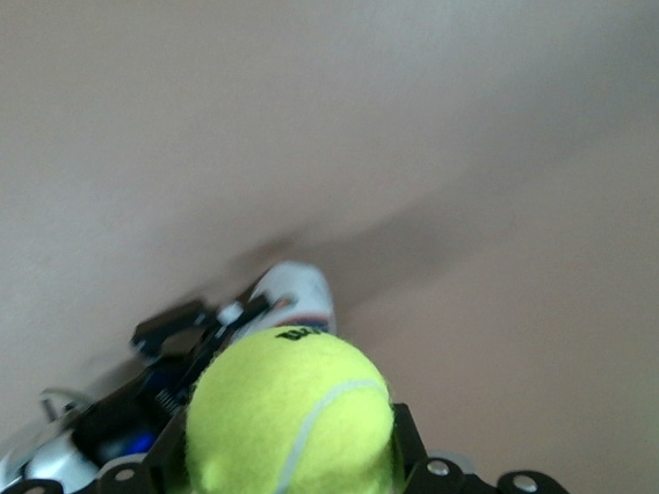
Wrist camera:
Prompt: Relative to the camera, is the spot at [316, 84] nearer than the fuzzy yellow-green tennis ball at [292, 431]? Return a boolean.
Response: False

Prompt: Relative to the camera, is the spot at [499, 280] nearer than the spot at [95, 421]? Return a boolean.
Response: False

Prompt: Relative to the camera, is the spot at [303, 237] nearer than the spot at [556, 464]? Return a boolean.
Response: True

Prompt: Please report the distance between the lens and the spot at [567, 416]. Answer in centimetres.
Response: 50.5 cm.

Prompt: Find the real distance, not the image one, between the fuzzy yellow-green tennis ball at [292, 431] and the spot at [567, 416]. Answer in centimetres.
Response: 49.6 cm.

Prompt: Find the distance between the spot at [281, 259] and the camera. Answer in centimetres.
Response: 44.4 cm.

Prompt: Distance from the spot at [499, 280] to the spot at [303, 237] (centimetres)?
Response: 20.3 cm.

